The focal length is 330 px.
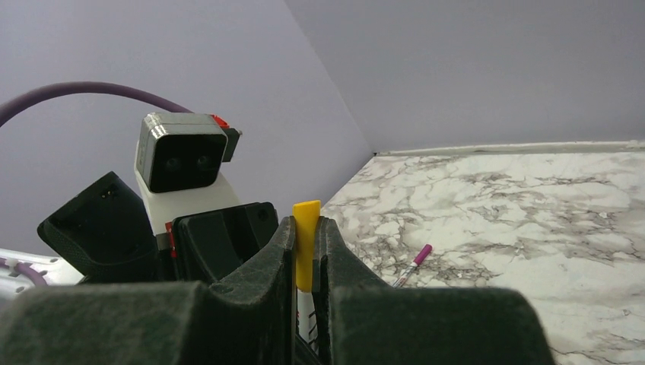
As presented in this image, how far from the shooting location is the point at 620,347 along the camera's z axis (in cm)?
32.0

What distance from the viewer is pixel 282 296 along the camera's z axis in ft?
0.213

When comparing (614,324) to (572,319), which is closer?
(614,324)

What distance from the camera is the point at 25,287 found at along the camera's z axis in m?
0.277

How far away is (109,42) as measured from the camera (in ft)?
2.116

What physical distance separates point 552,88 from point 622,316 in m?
0.388

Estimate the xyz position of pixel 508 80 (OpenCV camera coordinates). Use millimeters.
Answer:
(341, -195, 608)

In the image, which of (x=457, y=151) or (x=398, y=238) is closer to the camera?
(x=398, y=238)

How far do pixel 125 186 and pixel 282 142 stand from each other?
64.0 cm

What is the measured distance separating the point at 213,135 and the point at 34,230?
62.9 cm

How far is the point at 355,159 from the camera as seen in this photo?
3.307 ft

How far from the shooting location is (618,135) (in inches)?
21.39

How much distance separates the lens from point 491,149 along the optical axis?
2.307 feet

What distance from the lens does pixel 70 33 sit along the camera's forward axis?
61.1 cm

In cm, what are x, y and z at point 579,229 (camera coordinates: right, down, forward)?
(34.6, 6.0, 44.2)

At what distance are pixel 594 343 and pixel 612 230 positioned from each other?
16.2 cm

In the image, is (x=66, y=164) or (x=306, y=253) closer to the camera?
(x=306, y=253)
